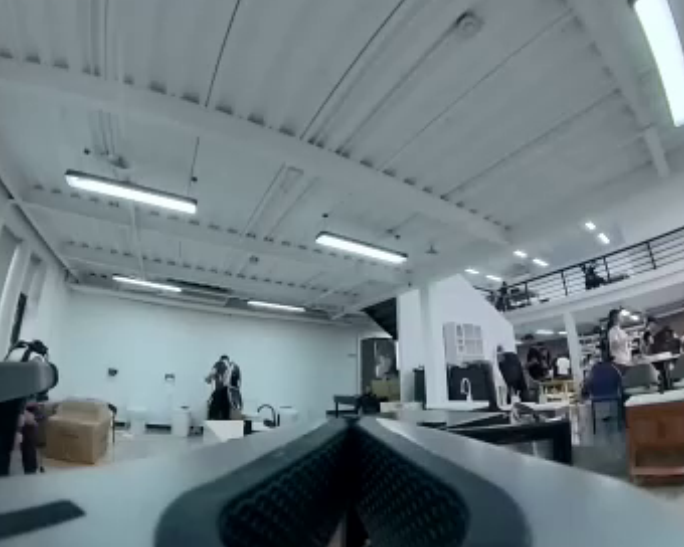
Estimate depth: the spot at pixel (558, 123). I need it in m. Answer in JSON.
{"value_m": 1.927}
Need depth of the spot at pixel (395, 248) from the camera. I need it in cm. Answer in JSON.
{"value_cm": 423.0}
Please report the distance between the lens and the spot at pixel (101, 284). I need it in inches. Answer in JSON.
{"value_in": 178.0}
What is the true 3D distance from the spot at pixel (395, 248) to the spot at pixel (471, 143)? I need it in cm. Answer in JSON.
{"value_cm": 212.1}
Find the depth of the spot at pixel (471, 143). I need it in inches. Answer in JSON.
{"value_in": 88.7}
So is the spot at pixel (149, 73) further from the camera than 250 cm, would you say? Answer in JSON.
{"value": false}
